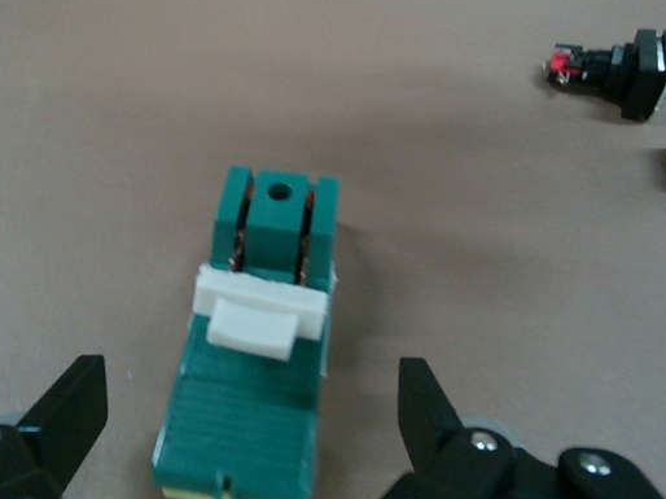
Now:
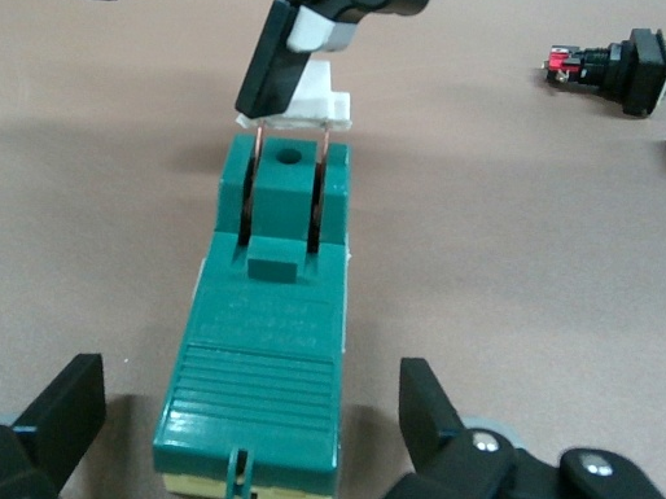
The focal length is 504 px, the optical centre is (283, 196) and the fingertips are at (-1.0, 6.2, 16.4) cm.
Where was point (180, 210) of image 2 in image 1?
[181, 223]
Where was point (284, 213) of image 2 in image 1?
[274, 248]
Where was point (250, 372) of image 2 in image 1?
[237, 405]
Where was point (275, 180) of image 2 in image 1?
[266, 218]
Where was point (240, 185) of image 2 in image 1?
[234, 222]
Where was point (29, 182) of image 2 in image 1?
[38, 192]
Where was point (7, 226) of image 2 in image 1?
[15, 234]
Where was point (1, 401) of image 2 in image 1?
[7, 400]
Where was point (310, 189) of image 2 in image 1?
[298, 227]
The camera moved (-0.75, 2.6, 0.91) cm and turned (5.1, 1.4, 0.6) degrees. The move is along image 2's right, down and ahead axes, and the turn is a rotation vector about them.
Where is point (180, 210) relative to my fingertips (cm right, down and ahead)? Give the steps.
Match in image 1: (181, 223)
Lens distortion: small
Without the rotation = (181, 223) rotated by (-5.1, -1.4, -0.6) degrees = (168, 270)
Disparity in y = 270 - 210 = 60 px
Pixels from centre = 270 - 196 = 74 px
Depth = (focal length * move down - pixels from centre * move ahead) / disparity = (504 * 2.6 - 74 * 0.91) / 60 = (1310.4 - 67.34) / 60 = 1243.06 / 60 = 20.7 cm
Right of the camera = (x - centre x) * depth / focal length = (180 - 283) * 20.7 / 504 = -4.2 cm
Down from the camera = (y - centre y) * depth / focal length = (210 - 196) * 20.7 / 504 = 0.6 cm
From the fingertips = (right, down, depth) - fingertips = (-4.2, 0.6, 20.7) - (-1.0, 6.2, 16.4) = (-3.2, -5.6, 4.3) cm
Would closing now pinch that exact spot? no
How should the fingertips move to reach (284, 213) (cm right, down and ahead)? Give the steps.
Match in image 1: (274, 248)
Lens distortion: small
Without the rotation = (274, 248) rotated by (-5.1, -1.4, -0.6) degrees = (262, 294)
Disparity in y = 294 - 213 = 81 px
Pixels from centre = 294 - 196 = 98 px
Depth = (focal length * move down - pixels from centre * move ahead) / disparity = (504 * 2.6 - 98 * 0.91) / 81 = (1310.4 - 89.18) / 81 = 1221.22 / 81 = 15.1 cm
Right of the camera = (x - centre x) * depth / focal length = (284 - 283) * 15.1 / 504 = 0.0 cm
Down from the camera = (y - centre y) * depth / focal length = (213 - 196) * 15.1 / 504 = 0.5 cm
From the fingertips = (right, down, depth) - fingertips = (0.0, 0.5, 15.1) - (-1.0, 6.2, 16.4) = (1.0, -5.7, -1.3) cm
Would closing now pinch that exact spot? no
